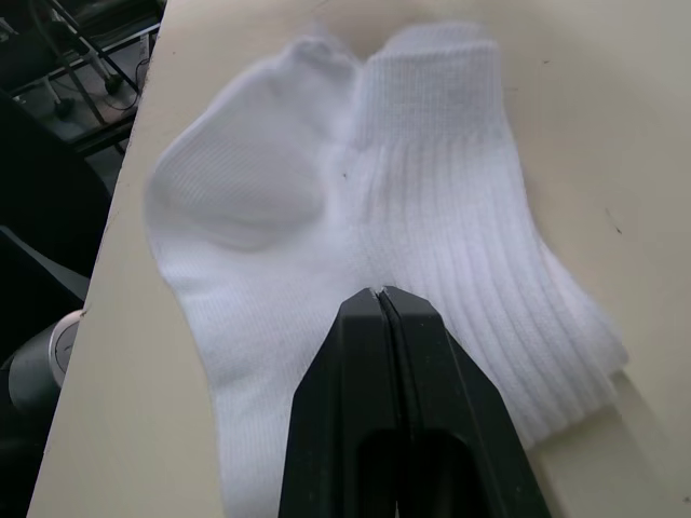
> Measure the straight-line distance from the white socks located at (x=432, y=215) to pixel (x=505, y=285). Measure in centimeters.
The distance is about 2.7cm.
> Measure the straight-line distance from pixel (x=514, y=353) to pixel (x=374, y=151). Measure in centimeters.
The distance is about 6.5cm.
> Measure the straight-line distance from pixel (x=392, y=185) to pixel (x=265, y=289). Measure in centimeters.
The distance is about 4.3cm.
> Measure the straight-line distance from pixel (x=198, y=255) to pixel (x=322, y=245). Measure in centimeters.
The distance is about 3.6cm.
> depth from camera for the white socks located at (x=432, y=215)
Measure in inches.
Depth: 4.2in.
